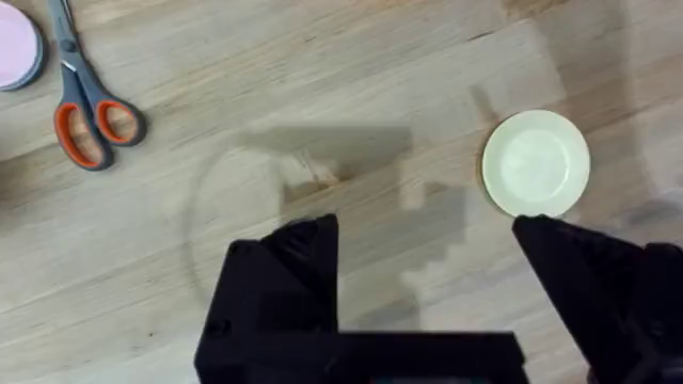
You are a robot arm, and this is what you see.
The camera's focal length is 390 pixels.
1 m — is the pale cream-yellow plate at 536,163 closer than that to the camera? Yep
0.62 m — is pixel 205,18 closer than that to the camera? Yep
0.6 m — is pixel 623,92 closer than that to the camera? Yep
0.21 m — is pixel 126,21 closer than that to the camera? Nope
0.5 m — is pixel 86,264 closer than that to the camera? Yep
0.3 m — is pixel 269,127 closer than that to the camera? Nope
